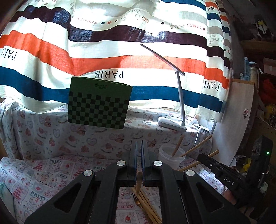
<question>What distance separates the small gold fork located at (135, 198) from the surface at (146, 134)? Report lengths in cm. A rough figure will do.</question>
<answer>22 cm</answer>
<question>How much is the distance from the surface at (99, 161) to the surface at (96, 132)? Report lengths in cm. A rough figure will do.</question>
<answer>Estimated: 11 cm.</answer>
<question>How long would a straight line from the surface at (162, 34) to the surface at (114, 117) be? Report lengths in cm. A rough figure will do.</question>
<answer>About 42 cm, straight-line.</answer>
<question>Please compare the surface at (146, 134) and the small gold fork located at (135, 198) and say which is nearer to the camera.</question>
<answer>The small gold fork located at (135, 198).</answer>
